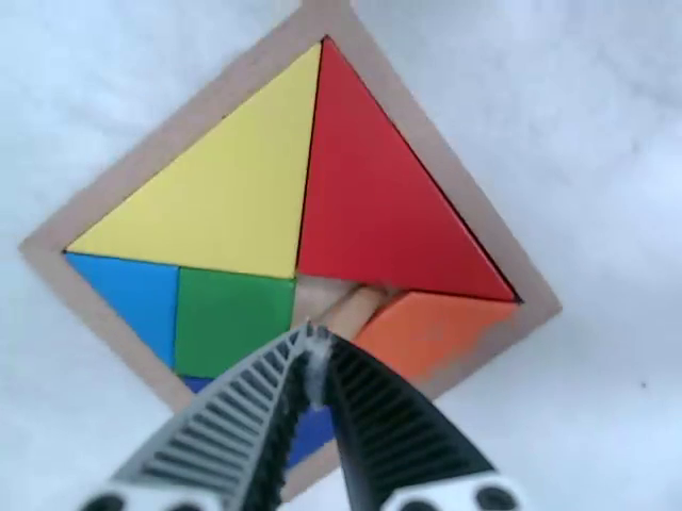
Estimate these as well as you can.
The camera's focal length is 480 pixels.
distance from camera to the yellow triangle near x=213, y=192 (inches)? About 5.7 in.
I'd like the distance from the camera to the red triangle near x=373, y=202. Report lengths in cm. About 14.6 cm.
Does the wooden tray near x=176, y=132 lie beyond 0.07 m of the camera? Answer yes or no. Yes.
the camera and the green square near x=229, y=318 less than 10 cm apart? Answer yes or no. No.
